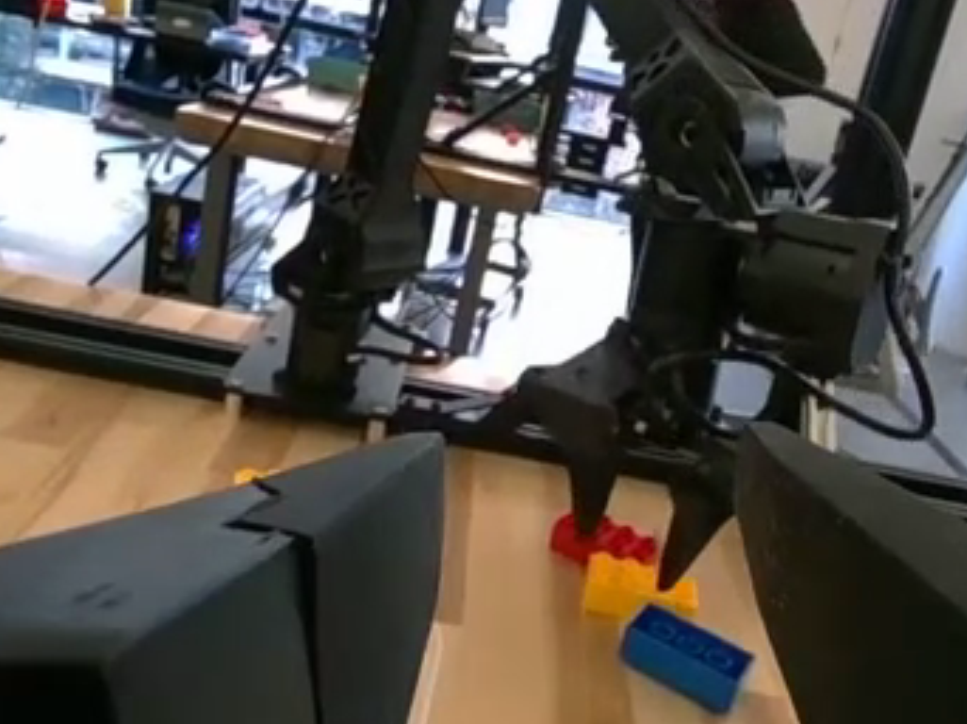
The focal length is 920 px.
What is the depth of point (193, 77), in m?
3.792
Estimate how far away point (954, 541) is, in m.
0.073
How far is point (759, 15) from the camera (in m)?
2.362
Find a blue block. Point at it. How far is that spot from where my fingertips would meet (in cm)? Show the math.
Where the fingertips would meet: pixel (589, 469), depth ~ 11.0 cm
Blue block: pixel (674, 651), depth ~ 49.0 cm
Forward = object depth - fingertip depth = 49.0 - 11.0 = 38.0 cm
Right of the fingertips ~ 8.1 cm
Down from the fingertips ~ 16.5 cm
Distance = sqrt(forward**2 + right**2 + down**2) = sqrt(38.0**2 + 8.1**2 + 16.5**2) = 42.2 cm
